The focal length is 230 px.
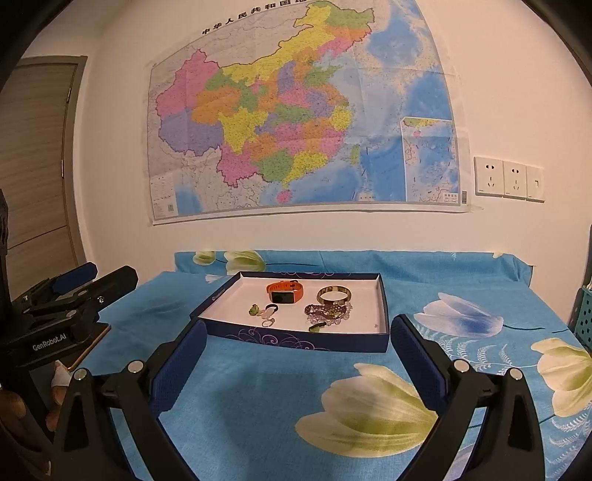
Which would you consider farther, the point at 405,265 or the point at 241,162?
the point at 241,162

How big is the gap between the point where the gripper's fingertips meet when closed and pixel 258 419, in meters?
0.145

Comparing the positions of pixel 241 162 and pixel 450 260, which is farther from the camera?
pixel 241 162

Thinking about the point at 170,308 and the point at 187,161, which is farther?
the point at 187,161

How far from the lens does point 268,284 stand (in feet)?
1.559

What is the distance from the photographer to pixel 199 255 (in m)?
0.630

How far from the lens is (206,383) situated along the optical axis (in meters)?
0.231

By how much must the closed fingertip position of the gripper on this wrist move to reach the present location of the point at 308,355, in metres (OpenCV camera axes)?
(0.013, 0.092, 0.144)

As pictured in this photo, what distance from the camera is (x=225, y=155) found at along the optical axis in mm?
529

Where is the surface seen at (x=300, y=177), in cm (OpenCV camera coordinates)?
(0.8, -17.9, 49.5)

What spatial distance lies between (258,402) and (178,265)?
1.903ft

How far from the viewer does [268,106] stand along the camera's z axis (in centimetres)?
45.4

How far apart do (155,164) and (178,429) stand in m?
0.744

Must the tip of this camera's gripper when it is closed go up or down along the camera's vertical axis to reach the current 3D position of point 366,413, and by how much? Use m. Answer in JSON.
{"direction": "down", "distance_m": 0.119}

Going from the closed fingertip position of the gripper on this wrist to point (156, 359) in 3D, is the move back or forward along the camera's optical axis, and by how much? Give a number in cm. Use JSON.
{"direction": "back", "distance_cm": 6.1}

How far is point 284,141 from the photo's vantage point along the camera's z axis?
47.5cm

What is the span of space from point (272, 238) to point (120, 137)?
800 millimetres

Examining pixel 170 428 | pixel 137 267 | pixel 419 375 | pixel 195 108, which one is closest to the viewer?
pixel 419 375

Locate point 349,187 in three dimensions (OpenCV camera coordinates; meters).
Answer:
(0.113, -0.151, 0.471)

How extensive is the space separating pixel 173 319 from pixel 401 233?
0.503 m

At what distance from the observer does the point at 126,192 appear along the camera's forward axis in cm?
69.0

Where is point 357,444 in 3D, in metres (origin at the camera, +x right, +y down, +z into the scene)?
(0.054, 0.168, 0.145)

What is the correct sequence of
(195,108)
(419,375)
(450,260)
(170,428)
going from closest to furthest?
1. (419,375)
2. (170,428)
3. (450,260)
4. (195,108)

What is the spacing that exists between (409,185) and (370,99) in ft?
0.685

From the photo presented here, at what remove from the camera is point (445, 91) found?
0.326 meters

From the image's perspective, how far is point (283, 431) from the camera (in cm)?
16.9

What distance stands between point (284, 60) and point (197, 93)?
27.0 cm
